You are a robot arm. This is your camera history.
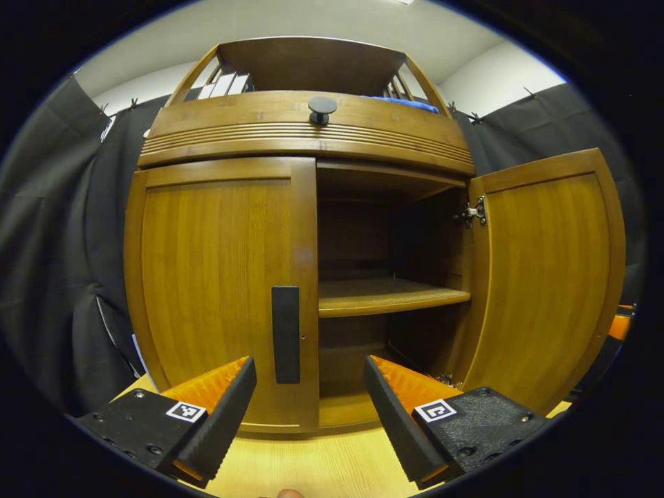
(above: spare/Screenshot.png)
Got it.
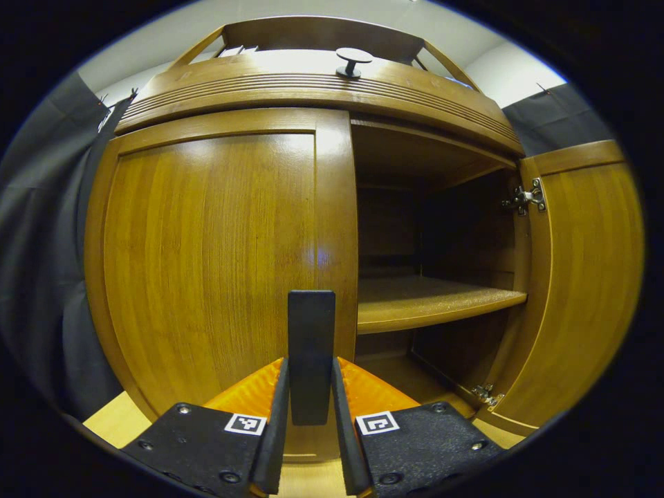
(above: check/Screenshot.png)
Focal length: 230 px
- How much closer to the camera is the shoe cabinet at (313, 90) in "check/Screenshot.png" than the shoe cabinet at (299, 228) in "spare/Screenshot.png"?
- 10 centimetres
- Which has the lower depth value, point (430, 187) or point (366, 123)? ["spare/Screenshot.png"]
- Point (366, 123)
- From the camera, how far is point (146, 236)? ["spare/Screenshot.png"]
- 22 centimetres
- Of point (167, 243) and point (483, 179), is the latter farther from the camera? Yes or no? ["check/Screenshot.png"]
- Yes
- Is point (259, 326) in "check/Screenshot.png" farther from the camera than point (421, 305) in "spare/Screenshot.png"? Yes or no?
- No
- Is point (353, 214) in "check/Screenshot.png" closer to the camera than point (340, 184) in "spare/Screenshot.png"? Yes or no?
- Yes
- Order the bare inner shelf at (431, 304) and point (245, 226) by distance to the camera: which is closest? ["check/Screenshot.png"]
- Point (245, 226)
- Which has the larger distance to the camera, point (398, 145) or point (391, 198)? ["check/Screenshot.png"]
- Point (391, 198)
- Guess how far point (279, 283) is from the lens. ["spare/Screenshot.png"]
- 26 centimetres
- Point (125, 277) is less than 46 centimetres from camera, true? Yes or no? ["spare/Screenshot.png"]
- Yes
